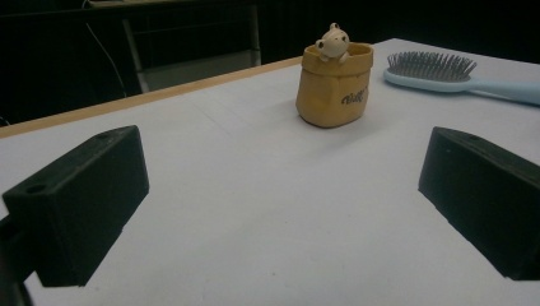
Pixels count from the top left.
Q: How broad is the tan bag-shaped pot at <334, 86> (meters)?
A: 0.074
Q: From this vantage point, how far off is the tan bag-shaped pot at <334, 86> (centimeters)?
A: 28.6
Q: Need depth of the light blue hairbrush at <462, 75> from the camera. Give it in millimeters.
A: 373
